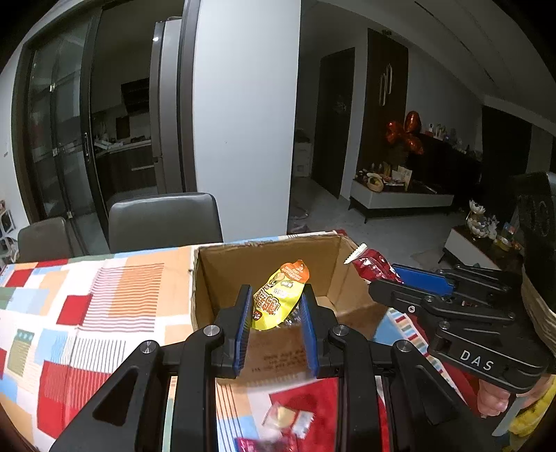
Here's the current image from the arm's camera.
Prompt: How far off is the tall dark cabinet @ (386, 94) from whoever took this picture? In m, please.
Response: 1.7

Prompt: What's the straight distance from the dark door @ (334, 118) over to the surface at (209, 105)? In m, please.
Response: 2.2

